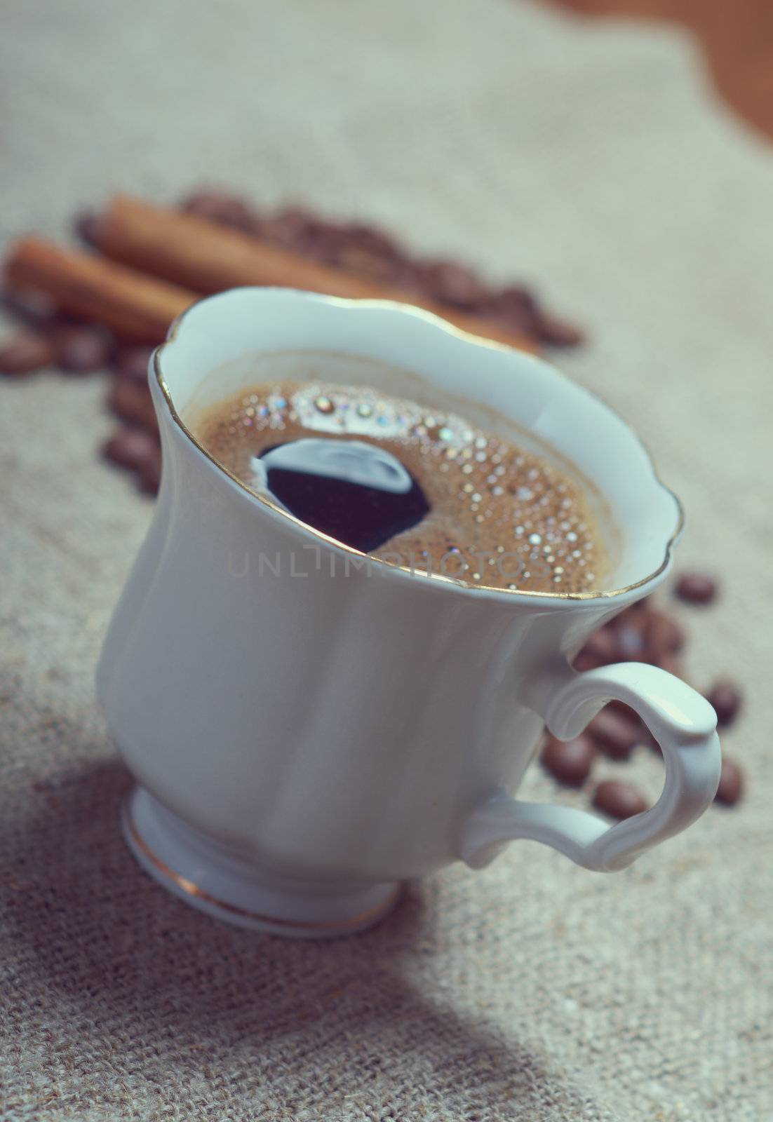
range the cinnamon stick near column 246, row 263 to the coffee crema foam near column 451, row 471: 13.4 centimetres
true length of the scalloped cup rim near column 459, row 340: 7.5 centimetres
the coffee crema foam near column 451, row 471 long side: 5.7 centimetres
